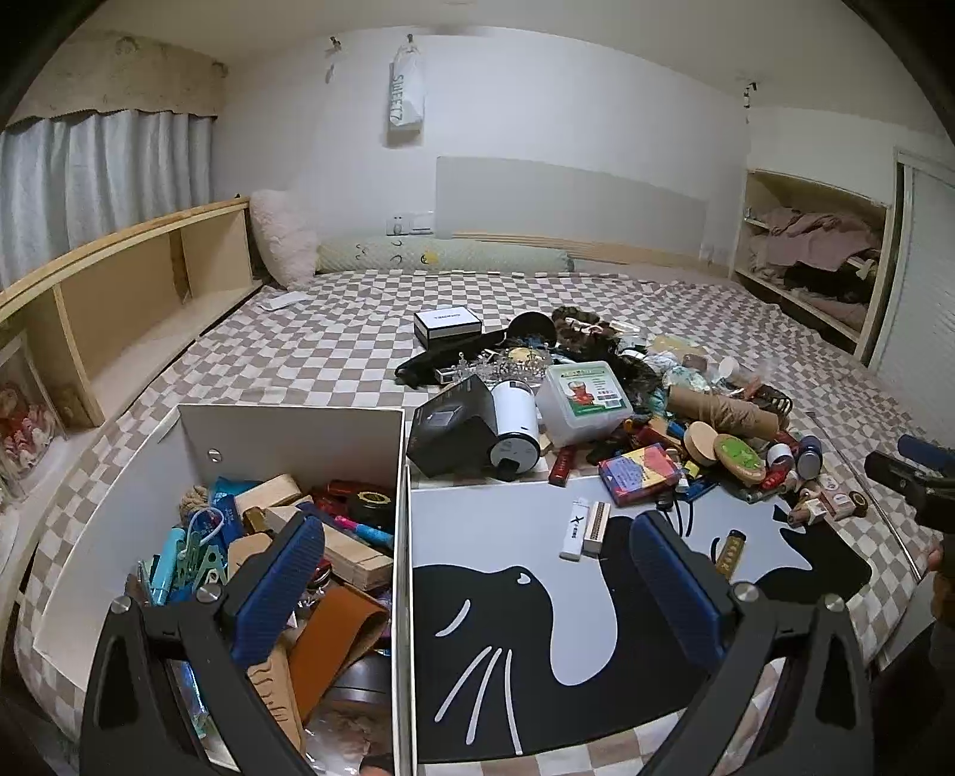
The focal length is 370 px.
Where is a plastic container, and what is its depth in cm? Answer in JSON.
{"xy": [582, 402], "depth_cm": 43.1}
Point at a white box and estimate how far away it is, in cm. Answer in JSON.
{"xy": [200, 443], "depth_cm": 32.6}
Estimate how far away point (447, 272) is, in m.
1.12
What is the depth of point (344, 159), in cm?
101.5
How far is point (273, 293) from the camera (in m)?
0.92
